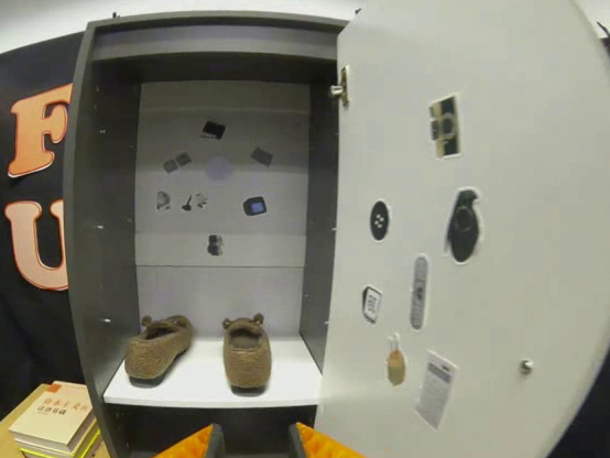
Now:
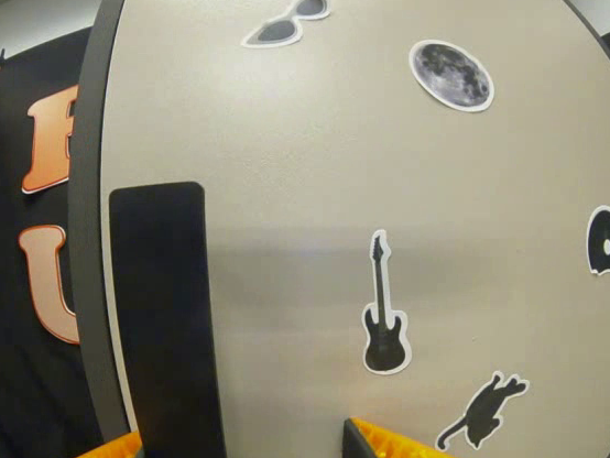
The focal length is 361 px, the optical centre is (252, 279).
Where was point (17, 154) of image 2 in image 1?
[3, 144]
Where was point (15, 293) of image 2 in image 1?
[2, 251]
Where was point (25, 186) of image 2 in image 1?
[10, 171]
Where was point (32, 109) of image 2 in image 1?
[15, 107]
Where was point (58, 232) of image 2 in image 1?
[36, 207]
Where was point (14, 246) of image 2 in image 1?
[1, 216]
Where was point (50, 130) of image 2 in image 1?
[30, 127]
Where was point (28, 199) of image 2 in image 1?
[12, 181]
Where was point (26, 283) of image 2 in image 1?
[10, 244]
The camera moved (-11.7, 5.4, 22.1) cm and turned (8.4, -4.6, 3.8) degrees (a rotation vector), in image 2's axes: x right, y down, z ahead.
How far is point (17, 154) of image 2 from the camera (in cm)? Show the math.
In image 1: (3, 144)
Lens distortion: too large to triangulate
Depth ≈ 69.6 cm
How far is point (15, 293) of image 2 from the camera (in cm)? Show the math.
In image 1: (2, 251)
Lens distortion: too large to triangulate
Depth ≈ 71.7 cm
